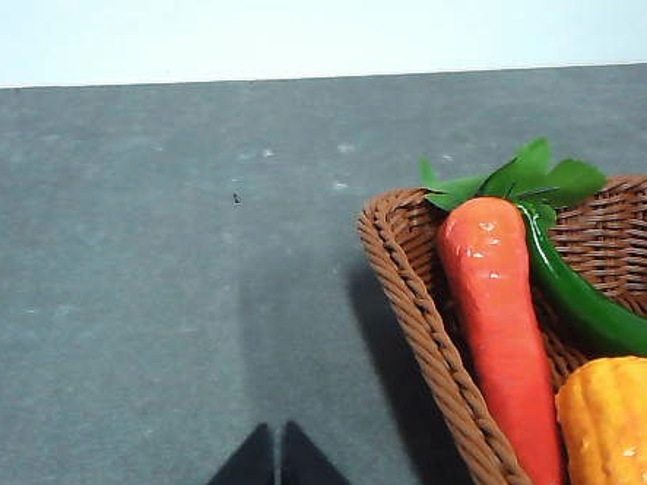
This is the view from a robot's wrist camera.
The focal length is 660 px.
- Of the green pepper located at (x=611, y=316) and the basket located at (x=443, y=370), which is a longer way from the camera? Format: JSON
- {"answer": "green pepper"}
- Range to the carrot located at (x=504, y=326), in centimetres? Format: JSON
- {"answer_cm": 27.5}
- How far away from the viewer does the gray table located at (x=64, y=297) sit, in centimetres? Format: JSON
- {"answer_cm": 36.4}
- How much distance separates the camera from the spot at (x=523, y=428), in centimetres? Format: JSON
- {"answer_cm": 24.1}
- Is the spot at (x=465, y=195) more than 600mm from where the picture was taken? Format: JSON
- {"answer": false}
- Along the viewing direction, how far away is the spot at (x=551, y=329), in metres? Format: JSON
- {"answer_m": 0.324}
